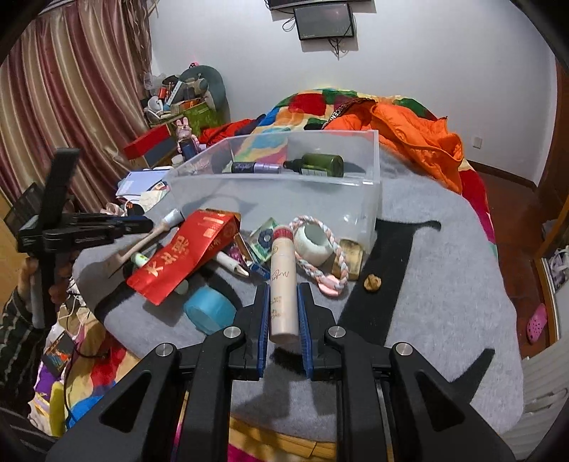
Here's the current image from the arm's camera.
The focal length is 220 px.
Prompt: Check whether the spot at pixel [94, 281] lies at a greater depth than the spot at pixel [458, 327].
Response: yes

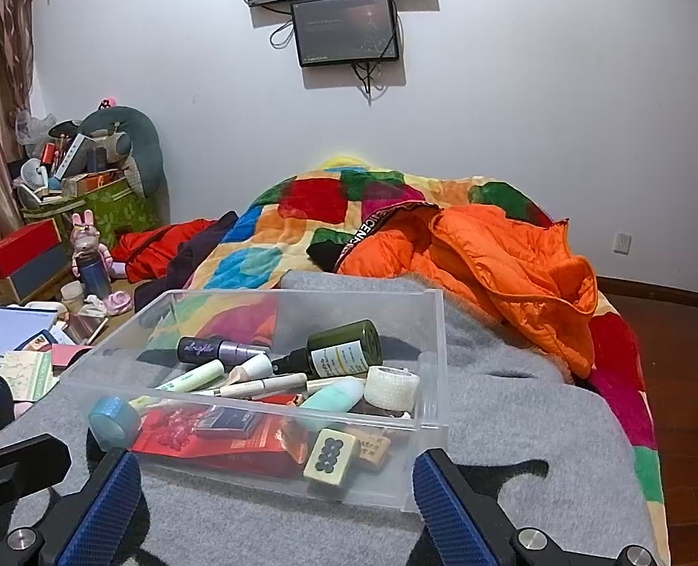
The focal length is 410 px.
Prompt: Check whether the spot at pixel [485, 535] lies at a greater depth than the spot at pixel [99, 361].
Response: no

